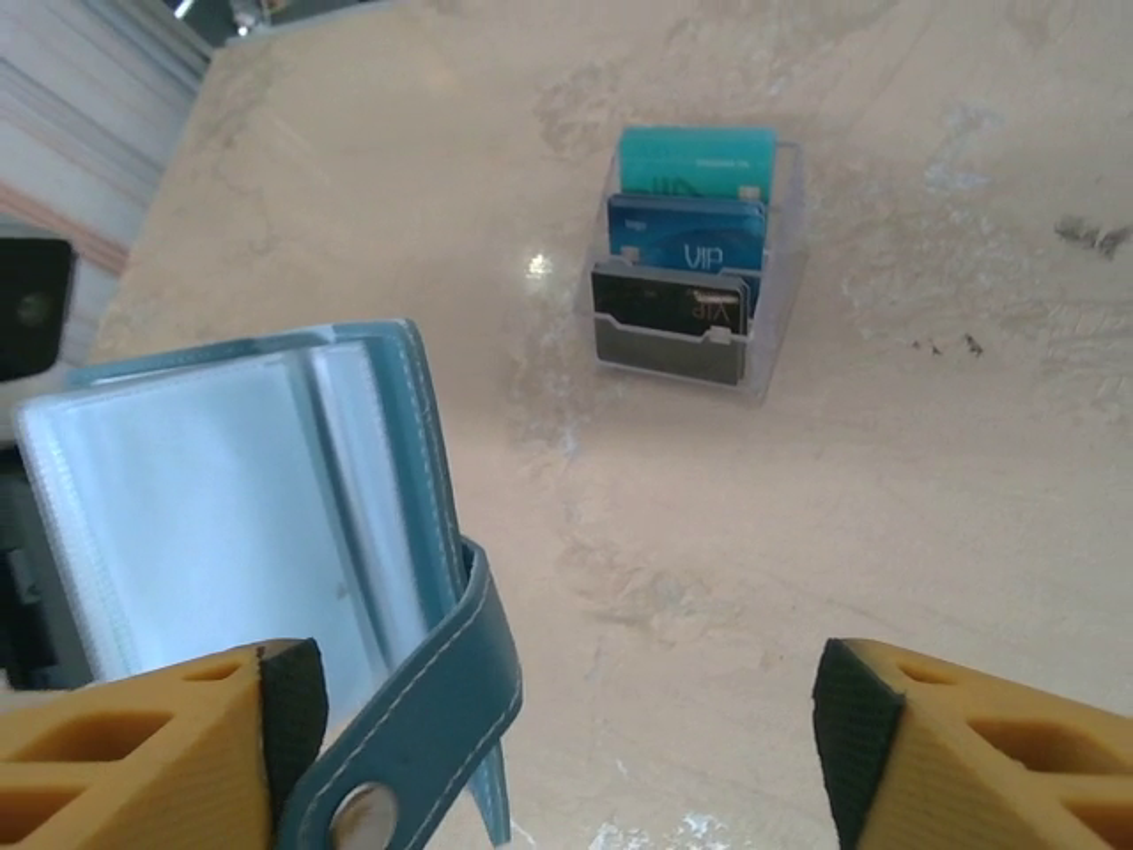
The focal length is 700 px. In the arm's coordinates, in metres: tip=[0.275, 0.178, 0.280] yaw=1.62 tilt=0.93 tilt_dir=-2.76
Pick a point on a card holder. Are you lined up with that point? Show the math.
Card holder: at (241, 491)
Going straight down, the gripper lands at: (808, 699)
Gap right in the image ~ -0.097 m
Gap up in the image ~ 0.044 m
Image right, in the arm's axes = (cos(yaw), sin(yaw)) = (cos(1.62), sin(1.62)) = (-0.049, 0.999)
Image up, in the arm's axes = (-sin(yaw), cos(yaw)) = (-0.999, -0.049)
Move = gap right * image right + gap up * image up = -0.097 * (-0.049, 0.999) + 0.044 * (-0.999, -0.049) = (-0.039, -0.099) m
Target = tip + move = (0.275, 0.178) + (-0.039, -0.099) = (0.236, 0.079) m
Length of the move = sqrt((-0.039)**2 + (-0.099)**2) = 0.106 m
Lined up (within 0.02 m)? 0.106 >= 0.02, so no
